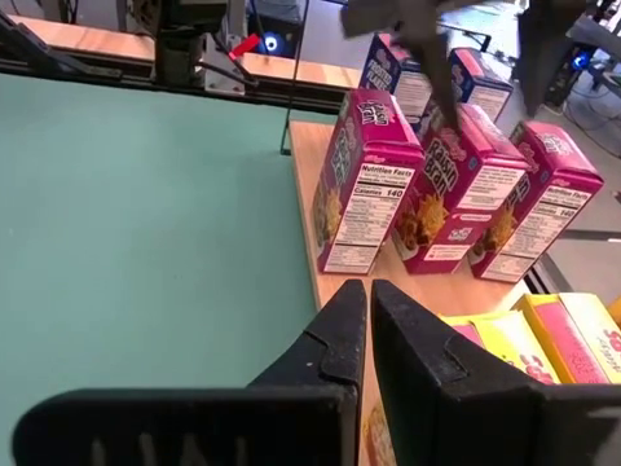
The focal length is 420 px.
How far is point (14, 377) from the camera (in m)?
0.266
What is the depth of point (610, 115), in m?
3.329
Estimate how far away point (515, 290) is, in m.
0.369
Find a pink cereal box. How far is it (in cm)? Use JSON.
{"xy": [471, 174], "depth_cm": 28.5}
